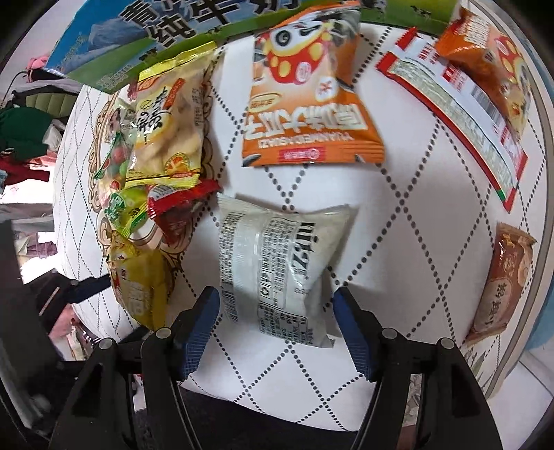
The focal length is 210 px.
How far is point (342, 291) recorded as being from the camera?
10.8cm

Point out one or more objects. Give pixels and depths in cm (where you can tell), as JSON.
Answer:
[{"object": "quilted white table", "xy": [398, 215], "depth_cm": 11.0}, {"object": "yellow pack", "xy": [142, 287]}, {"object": "blue-green carton", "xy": [145, 35]}, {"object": "red-edged white pack", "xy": [457, 118]}, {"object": "white snack pack", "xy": [277, 263], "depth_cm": 11.9}, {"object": "orange pack", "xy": [305, 104], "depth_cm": 9.8}]

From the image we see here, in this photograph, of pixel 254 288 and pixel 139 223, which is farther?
pixel 139 223

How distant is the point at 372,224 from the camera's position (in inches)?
4.61

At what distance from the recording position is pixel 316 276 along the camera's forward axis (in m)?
0.113

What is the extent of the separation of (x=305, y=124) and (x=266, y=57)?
2.50 inches

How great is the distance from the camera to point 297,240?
11.4cm

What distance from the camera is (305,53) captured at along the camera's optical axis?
0.084 m

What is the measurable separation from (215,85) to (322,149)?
0.113 meters

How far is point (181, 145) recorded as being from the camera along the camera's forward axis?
0.448 ft

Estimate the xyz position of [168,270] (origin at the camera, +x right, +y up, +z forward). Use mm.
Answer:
(-97, -33, 178)

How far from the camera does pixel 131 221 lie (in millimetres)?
181

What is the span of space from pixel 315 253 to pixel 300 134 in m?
0.066

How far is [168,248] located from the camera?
17.7 centimetres

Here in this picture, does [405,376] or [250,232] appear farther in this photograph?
[250,232]

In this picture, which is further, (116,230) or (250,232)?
(116,230)

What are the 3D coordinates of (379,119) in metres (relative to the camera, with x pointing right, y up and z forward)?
(0.062, 0.068, 0.103)

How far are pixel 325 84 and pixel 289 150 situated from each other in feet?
0.143
